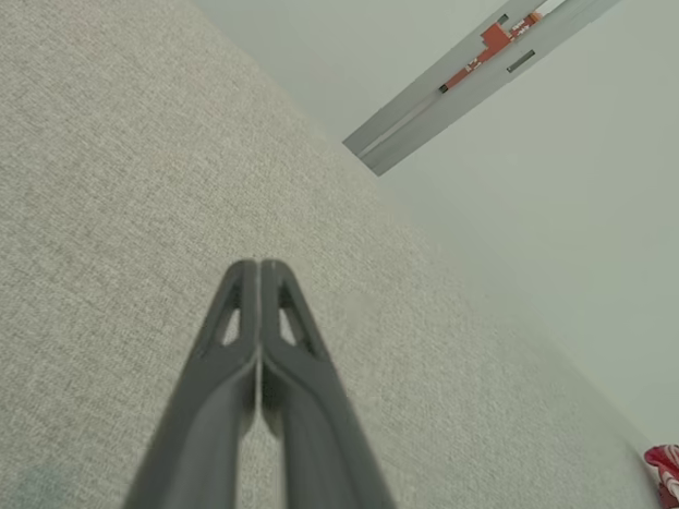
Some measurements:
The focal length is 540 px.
1. Distance between the spot at pixel (x=529, y=137) and the spot at pixel (x=571, y=59) please
(Unit: inches) Return JSON.
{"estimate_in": 4.2}
2. Estimate how far the spot at pixel (x=165, y=472) lies from the spot at pixel (x=168, y=188) in the physical scene. (Unit: inches) Return JSON.
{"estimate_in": 7.7}
3. Any idea how far the spot at pixel (x=181, y=425) is from the spot at pixel (x=186, y=172)? (Unit: inches) Return JSON.
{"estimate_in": 8.1}
4. Do you think the spot at pixel (x=165, y=472) or the spot at pixel (x=168, y=188) is closer to the camera? Return JSON.
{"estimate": "spot at pixel (x=165, y=472)"}
